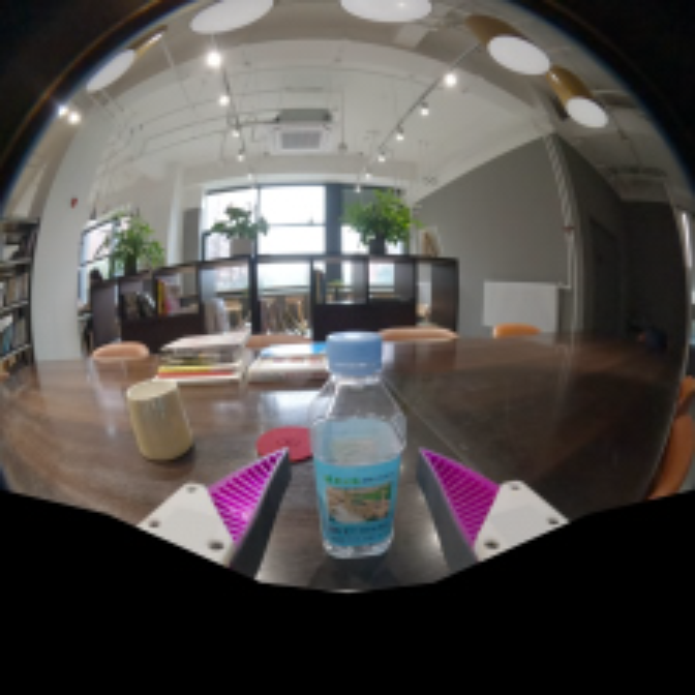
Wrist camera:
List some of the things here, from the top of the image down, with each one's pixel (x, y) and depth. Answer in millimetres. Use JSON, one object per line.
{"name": "white air conditioner", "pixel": [296, 131], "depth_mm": 2686}
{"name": "green potted plant", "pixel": [380, 221], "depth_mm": 1840}
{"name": "green potted plant", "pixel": [240, 228], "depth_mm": 1783}
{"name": "whiteboard", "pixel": [504, 302], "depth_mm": 3435}
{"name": "orange chair", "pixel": [513, 330], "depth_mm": 1244}
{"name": "orange chair", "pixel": [404, 333], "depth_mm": 1090}
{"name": "orange chair", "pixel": [259, 342], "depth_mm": 1001}
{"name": "book", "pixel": [299, 364], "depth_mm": 627}
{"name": "beige cup", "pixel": [156, 411], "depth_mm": 263}
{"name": "clear plastic water bottle", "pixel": [358, 435], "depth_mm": 141}
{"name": "red round coaster", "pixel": [296, 439], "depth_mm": 352}

